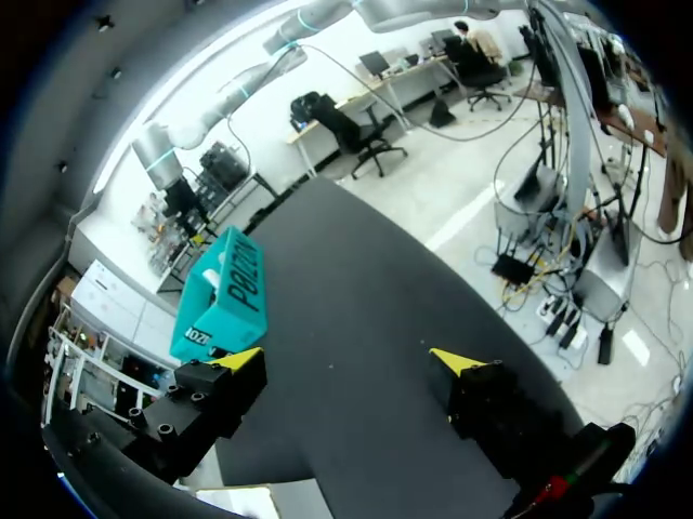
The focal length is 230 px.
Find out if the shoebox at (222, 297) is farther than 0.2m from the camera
yes
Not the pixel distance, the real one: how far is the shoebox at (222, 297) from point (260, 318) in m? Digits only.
0.122
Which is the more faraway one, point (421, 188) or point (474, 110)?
point (474, 110)
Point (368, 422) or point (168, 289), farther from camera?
point (168, 289)
